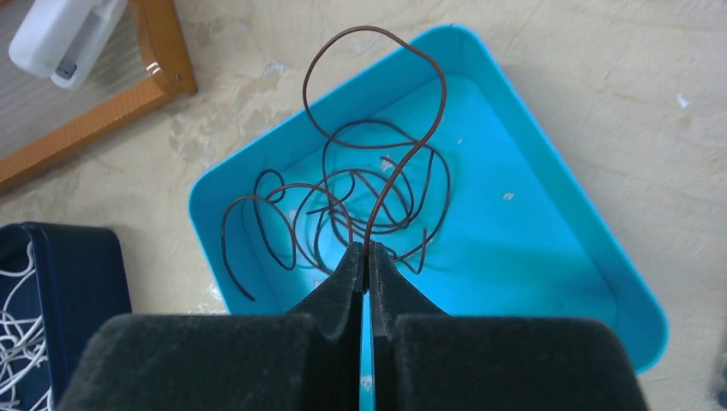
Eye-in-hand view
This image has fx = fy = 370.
Along the viewing direction, how far away is the surface at [113, 96]? Roughly is fine. Write numbers in words.
=> Thirty centimetres.
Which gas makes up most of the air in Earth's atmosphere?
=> Nitrogen
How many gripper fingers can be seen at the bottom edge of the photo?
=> There are two gripper fingers.
Camera-wise, the light blue tray located at [549, 283] or the surface at [126, 98], which is closer?
=> The light blue tray located at [549, 283].
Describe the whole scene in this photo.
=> A dark gripper holds a looped brown cord above a bright blue tray, which has more dark cords lying in it. The tray rests on a worn beige surface. On the left are a dark blue container of white cords, a brown wooden frame piece and a white object.
